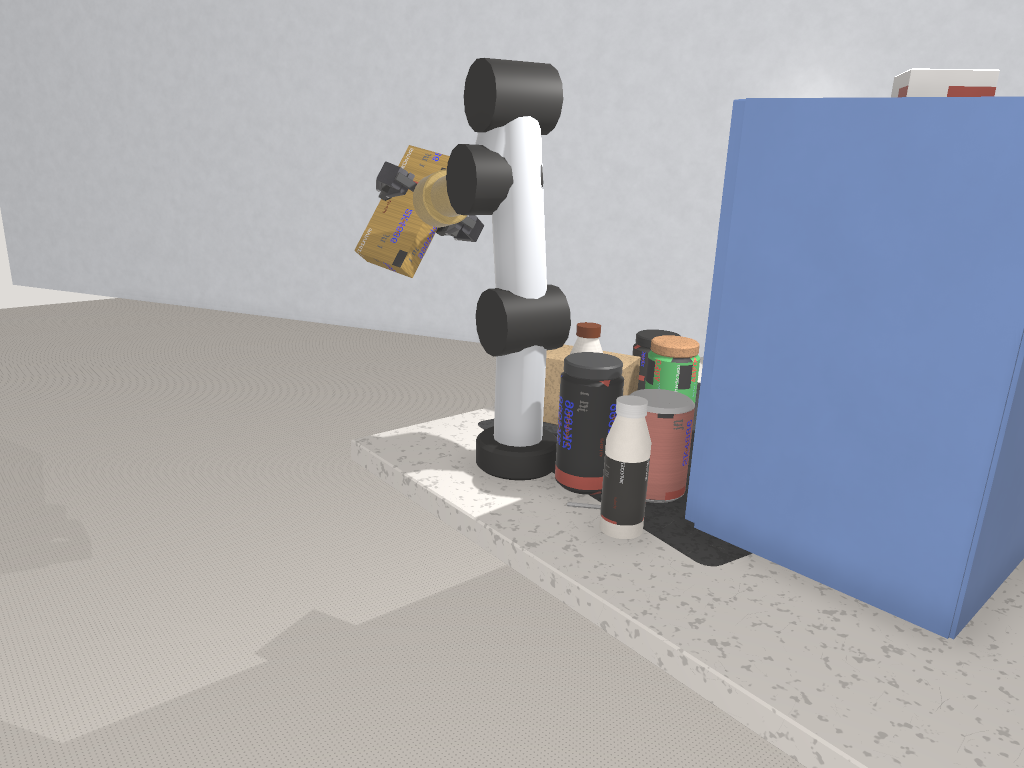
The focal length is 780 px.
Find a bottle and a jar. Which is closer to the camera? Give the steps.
Bottle: at (626, 470), depth ≈ 74.9 cm
Jar: at (586, 419), depth ≈ 83.1 cm
Compare the depths: 74.9 < 83.1
Answer: bottle
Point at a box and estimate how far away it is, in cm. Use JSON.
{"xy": [399, 221], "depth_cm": 110.1}
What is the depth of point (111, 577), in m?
1.80
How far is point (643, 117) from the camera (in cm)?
338.7
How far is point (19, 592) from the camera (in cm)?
173.4
